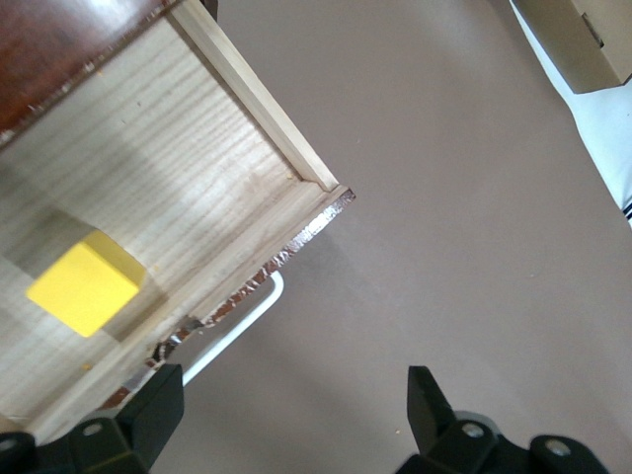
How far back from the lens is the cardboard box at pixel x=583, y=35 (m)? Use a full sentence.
The range from the camera to the cardboard box at pixel x=583, y=35 is 0.468 m.
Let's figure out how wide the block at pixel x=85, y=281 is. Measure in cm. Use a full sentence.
The block at pixel x=85, y=281 measures 6.2 cm across.
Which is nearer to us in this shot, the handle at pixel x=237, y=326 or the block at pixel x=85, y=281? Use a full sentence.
Of the block at pixel x=85, y=281 and the handle at pixel x=237, y=326, the one nearer the lens is the block.
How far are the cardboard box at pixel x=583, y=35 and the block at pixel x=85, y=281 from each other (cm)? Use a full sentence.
The Euclidean distance from the cardboard box at pixel x=583, y=35 to the block at pixel x=85, y=281 measures 59.6 cm.
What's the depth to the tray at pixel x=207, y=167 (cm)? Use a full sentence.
From the viewpoint of this photo, the tray at pixel x=207, y=167 is 30.8 cm away.
